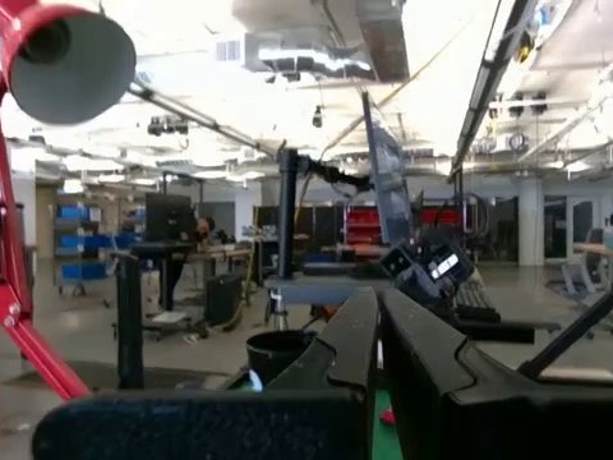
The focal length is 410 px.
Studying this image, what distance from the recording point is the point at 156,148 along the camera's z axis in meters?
5.607

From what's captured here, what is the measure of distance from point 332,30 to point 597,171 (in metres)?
3.601

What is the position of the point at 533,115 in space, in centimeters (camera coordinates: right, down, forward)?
(273.5, -138.1, 476.1)

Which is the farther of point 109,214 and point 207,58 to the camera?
point 109,214

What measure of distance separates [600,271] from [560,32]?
7.444 ft

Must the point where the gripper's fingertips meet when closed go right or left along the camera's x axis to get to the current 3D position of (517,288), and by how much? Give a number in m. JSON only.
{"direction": "right", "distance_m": 2.374}

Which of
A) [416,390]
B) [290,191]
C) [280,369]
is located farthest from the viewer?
[290,191]

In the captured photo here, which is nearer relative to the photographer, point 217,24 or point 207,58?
point 217,24

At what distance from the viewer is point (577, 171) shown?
470.1 cm

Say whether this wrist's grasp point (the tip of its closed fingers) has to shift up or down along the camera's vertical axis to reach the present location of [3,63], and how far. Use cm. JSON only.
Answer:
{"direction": "up", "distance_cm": 17.6}

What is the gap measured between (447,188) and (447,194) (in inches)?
3.20

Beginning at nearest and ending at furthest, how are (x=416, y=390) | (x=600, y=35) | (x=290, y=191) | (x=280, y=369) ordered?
(x=416, y=390) → (x=280, y=369) → (x=290, y=191) → (x=600, y=35)

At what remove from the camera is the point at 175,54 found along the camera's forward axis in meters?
3.735

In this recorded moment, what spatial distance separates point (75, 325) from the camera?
4681mm

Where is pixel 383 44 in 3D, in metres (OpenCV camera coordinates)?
(0.642, -1.535, 3.376)

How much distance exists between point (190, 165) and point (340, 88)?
225.8 centimetres

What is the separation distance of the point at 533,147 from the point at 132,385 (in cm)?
482.3

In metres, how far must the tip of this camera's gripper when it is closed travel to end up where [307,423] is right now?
0.075

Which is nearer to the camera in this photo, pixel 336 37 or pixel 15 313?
pixel 15 313

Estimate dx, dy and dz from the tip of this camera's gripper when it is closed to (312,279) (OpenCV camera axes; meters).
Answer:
(0.000, 0.131, 1.163)

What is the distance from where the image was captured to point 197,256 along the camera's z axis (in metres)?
4.995

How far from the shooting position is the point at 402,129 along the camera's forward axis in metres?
5.037

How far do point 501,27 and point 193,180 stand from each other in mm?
4094

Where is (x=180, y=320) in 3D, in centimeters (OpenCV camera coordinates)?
(-135.7, 98.1, 461.5)

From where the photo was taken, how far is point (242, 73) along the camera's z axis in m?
4.131

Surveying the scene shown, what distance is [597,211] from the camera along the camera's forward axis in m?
4.661

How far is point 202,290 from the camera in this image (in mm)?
5561
